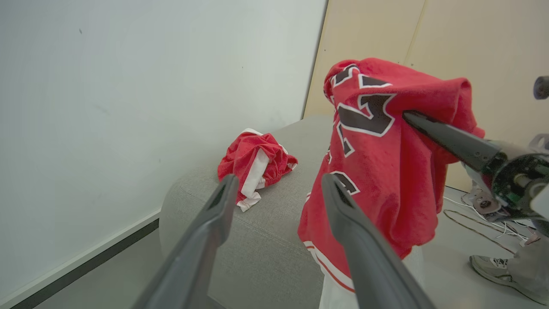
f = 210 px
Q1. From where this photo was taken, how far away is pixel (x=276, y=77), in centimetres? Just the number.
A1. 114.5

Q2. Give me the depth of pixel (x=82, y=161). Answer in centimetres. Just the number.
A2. 45.7

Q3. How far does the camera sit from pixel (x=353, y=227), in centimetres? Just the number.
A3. 7.7

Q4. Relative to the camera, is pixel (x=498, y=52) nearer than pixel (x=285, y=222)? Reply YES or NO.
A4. NO

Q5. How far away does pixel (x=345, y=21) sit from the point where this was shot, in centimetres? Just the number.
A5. 138.7

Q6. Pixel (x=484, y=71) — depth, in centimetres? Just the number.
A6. 117.9

